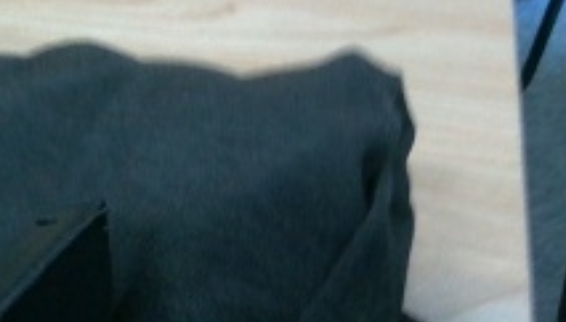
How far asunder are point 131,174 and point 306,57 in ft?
0.39

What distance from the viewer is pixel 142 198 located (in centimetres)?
10.0

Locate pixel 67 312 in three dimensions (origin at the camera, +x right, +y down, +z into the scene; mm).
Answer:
(-28, 20, 75)

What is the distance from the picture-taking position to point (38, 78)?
13.5cm

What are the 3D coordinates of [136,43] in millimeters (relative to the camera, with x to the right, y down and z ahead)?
(-53, -42, 214)

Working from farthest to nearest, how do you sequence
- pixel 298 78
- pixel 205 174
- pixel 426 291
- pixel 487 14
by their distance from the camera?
pixel 487 14, pixel 426 291, pixel 298 78, pixel 205 174

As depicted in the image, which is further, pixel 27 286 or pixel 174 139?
pixel 174 139

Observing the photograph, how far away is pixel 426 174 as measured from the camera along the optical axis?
0.18 metres

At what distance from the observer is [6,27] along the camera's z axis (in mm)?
220

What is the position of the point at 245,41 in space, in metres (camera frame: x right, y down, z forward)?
(-0.014, -0.043, 0.216)

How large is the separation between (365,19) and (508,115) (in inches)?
2.60

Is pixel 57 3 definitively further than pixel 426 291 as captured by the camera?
Yes

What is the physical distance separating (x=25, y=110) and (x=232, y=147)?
5.6cm

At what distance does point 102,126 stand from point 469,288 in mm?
101

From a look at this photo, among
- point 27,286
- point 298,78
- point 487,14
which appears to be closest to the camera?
point 27,286

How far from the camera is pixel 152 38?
0.22 meters

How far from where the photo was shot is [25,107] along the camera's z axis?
13.1 centimetres

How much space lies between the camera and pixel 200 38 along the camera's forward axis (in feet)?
0.71

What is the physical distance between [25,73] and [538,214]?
0.90 m

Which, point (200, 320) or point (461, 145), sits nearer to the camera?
point (200, 320)

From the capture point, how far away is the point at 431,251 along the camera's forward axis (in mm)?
158

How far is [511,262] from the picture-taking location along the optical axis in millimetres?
157
